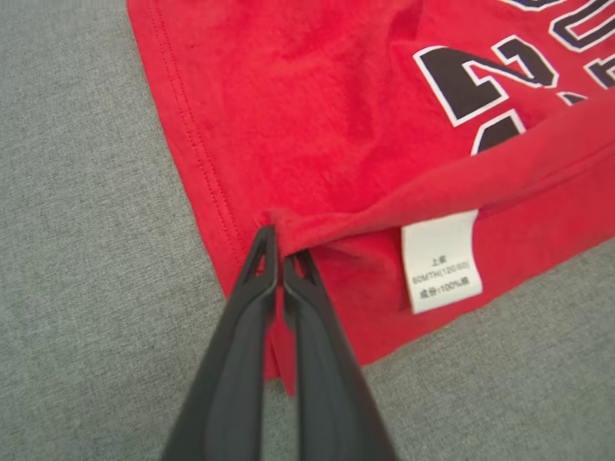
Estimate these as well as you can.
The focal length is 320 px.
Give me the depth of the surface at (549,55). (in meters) 0.179
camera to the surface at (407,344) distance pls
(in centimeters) 14.5
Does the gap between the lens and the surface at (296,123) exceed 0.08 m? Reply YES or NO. YES.
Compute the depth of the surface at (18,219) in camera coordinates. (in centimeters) 13.5
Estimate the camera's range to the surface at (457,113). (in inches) 6.3
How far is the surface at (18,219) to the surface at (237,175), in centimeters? 11.2
